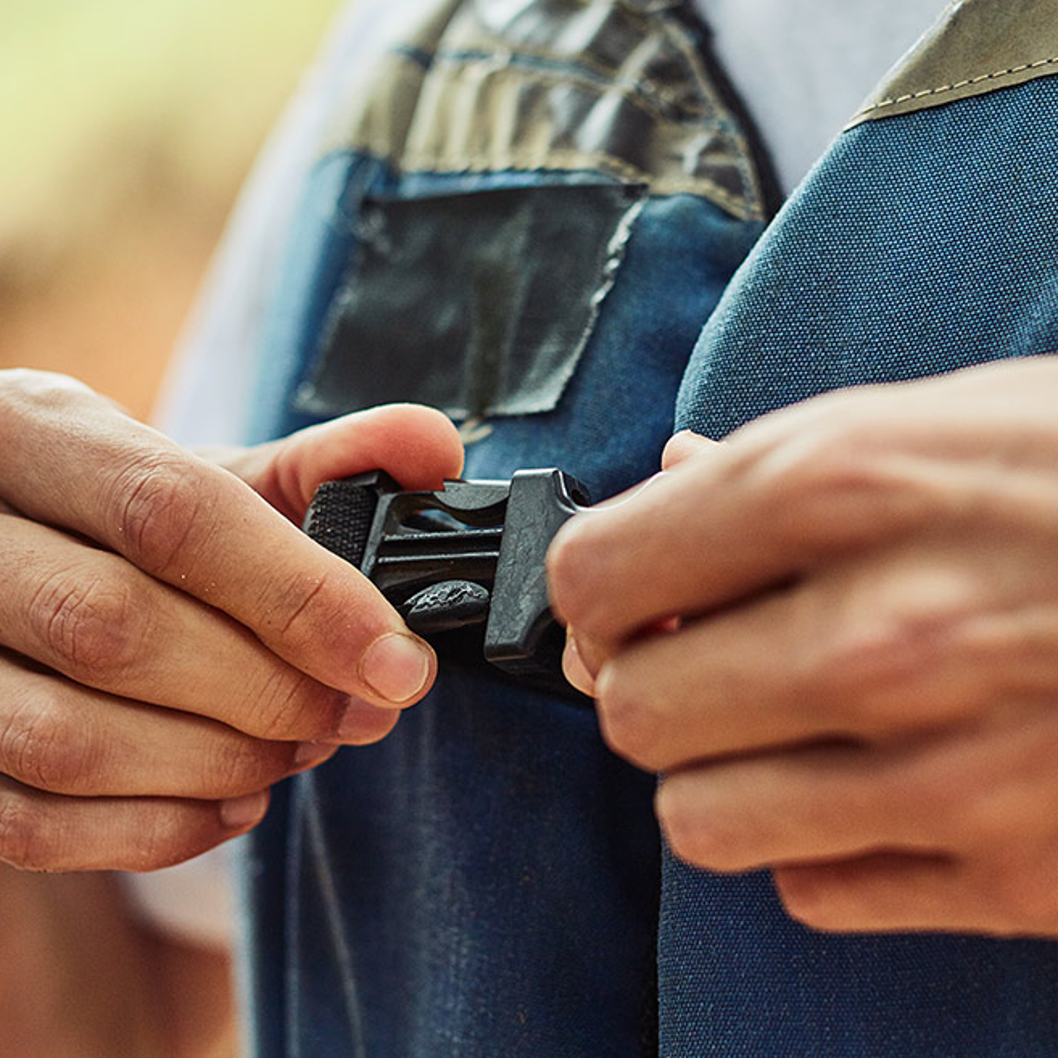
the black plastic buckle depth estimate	27.6 centimetres.
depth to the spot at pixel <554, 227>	34.0 centimetres.
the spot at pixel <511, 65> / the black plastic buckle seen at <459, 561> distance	12.7 centimetres.
